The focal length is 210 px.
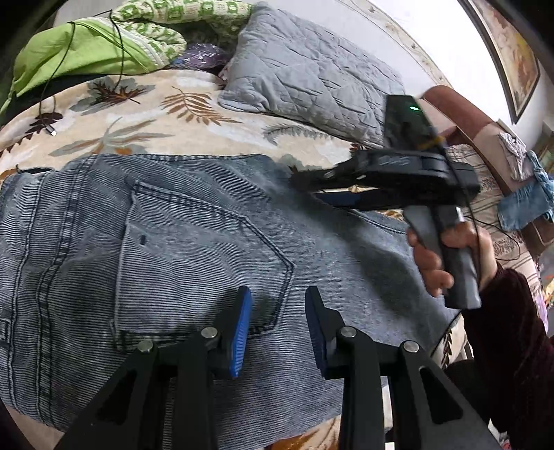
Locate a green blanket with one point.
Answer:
(90, 48)

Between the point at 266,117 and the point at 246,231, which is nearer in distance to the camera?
the point at 246,231

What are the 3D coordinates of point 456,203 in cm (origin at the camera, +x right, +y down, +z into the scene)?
(15.2, -2.9, 12.9)

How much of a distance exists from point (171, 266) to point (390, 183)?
159 millimetres

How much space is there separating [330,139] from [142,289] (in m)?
0.50

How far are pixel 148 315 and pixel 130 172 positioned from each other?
0.11 metres

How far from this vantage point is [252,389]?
3.87 inches

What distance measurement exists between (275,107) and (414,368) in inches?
19.13

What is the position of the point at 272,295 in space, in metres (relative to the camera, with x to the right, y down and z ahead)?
(-0.003, 0.042, 0.152)

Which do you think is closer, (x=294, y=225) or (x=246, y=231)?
(x=246, y=231)

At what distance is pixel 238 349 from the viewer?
7.6 centimetres

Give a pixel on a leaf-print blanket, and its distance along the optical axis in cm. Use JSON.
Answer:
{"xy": [145, 114], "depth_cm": 24.5}

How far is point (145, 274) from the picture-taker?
0.10 m

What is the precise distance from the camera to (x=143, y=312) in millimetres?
89

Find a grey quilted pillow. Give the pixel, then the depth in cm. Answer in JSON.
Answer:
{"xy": [311, 76], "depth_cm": 37.3}

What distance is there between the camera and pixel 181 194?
0.15 meters

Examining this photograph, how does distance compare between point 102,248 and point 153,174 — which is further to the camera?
point 153,174

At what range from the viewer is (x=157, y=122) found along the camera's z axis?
243 mm

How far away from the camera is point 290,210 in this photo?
0.21 metres

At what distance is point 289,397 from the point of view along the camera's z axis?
104 millimetres
